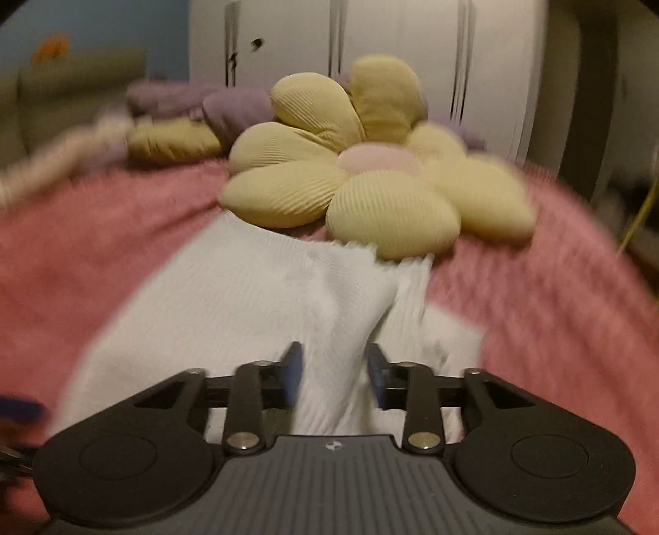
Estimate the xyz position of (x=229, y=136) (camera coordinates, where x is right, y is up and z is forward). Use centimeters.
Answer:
(-24.2, 32.9, 63.1)

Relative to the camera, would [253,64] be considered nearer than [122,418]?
No

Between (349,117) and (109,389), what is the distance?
0.551 metres

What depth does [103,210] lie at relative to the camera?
432mm

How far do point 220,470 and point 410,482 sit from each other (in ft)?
0.116

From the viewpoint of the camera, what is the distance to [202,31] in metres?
1.653

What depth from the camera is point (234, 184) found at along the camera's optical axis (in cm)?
37.3

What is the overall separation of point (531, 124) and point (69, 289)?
2208mm

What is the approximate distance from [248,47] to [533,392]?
241.3cm

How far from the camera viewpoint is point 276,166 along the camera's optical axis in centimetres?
39.1

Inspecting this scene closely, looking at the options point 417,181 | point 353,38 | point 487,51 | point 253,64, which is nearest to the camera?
point 417,181

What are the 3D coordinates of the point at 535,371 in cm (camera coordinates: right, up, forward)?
(15.9, -7.4, 19.6)

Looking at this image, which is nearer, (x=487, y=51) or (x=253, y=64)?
(x=487, y=51)

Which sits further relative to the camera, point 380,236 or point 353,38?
point 353,38

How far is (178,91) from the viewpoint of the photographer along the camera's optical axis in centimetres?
80.7

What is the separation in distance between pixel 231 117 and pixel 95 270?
473 millimetres

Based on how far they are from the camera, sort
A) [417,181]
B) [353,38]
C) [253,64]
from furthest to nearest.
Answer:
[253,64] → [353,38] → [417,181]

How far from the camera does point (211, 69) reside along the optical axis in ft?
6.029

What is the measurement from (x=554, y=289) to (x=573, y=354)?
0.304 ft

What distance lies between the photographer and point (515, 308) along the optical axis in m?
0.253

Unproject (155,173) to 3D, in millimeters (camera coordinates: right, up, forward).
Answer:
(-418, 245, 604)

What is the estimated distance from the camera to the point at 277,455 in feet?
0.172

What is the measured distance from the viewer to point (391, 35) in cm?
143.9
